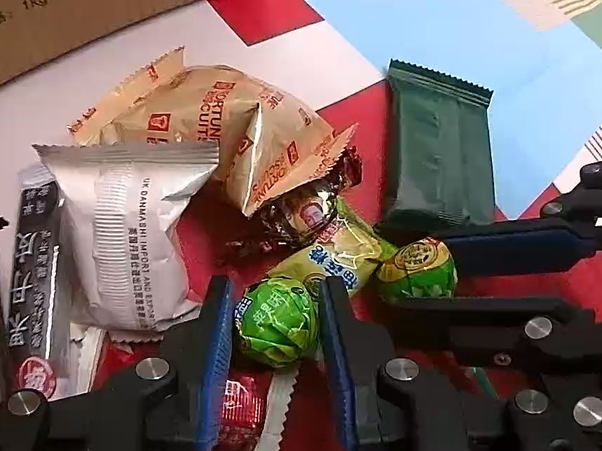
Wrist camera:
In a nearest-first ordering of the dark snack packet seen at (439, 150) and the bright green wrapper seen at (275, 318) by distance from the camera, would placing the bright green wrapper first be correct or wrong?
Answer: Correct.
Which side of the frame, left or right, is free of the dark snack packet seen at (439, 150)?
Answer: Left.
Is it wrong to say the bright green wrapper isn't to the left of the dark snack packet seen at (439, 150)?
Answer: Yes.
